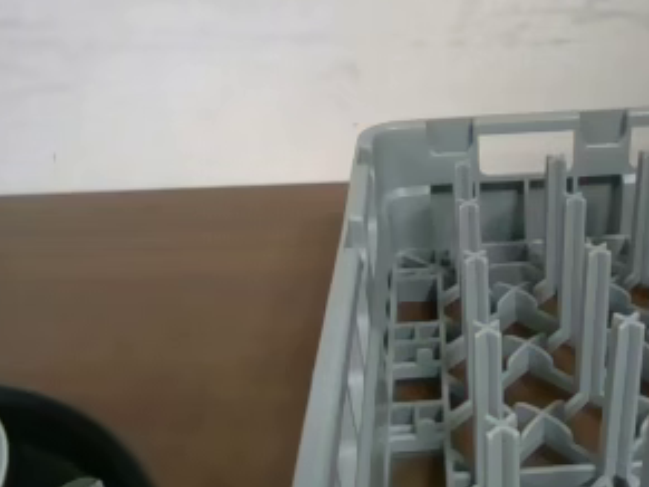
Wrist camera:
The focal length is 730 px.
1. Judging from the image, how far is the point at 221,110 from the point at 306,369, in cm?
29.3
2. Judging from the image, how far is the point at 534,284 from the point at 366,365, in cm?
17.9
3. Judging from the image, how far is the point at 230,222 from the point at 574,295, in cm?
31.0
4. How far from the camera would you say the point at 306,369 is, in cm?
41.5
5. What is the distance between the camera and the point at 230,222, in cm?
60.1
6. For my depth test, please say which of the point at 270,30 and the point at 574,295 is the farther object.
point at 270,30
7. What depth does the camera see the point at 534,284 at, in cm?
43.5
